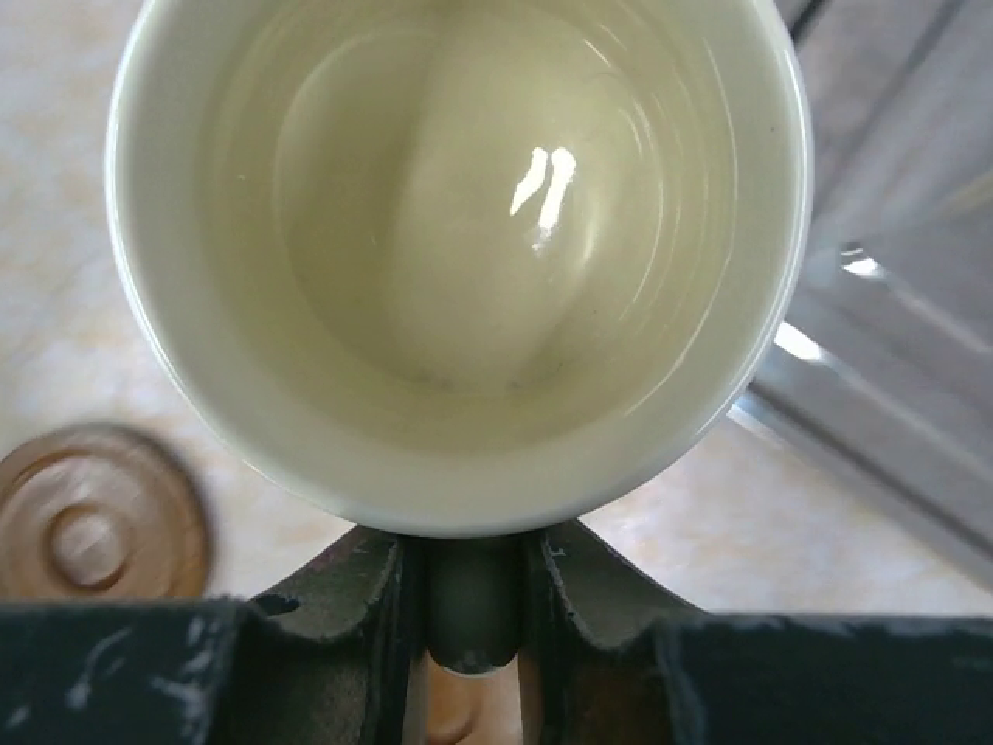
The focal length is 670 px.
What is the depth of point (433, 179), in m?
0.13
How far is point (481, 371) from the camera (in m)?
0.13
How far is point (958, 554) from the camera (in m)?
0.29
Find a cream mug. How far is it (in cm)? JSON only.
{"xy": [461, 197], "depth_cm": 13.1}
